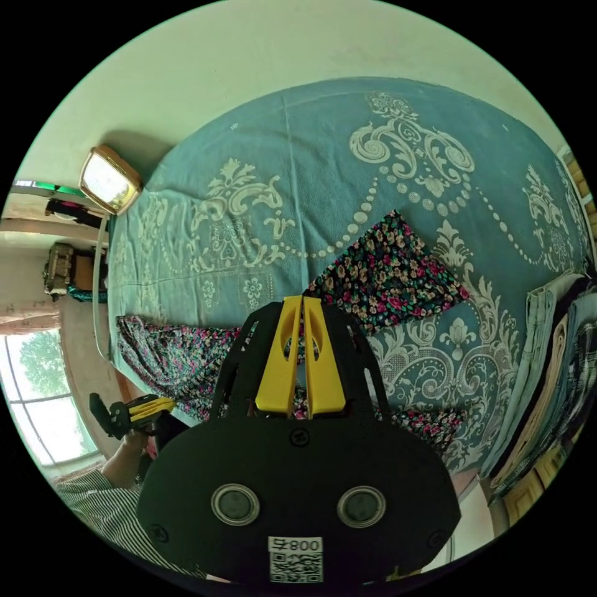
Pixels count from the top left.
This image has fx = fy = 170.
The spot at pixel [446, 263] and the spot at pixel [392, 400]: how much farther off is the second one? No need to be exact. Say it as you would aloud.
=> three centimetres
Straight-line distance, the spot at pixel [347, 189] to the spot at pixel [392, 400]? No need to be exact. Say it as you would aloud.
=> thirty-five centimetres
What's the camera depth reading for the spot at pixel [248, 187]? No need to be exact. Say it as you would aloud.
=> thirty-one centimetres
